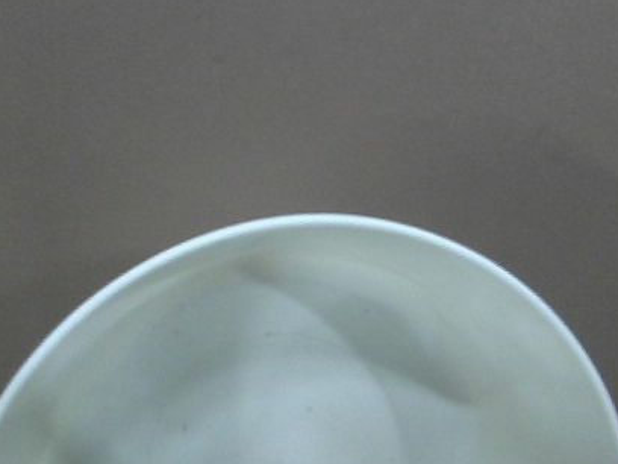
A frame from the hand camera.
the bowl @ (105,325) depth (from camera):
0.156 meters
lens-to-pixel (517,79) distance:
0.172 meters
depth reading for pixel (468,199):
0.173 meters
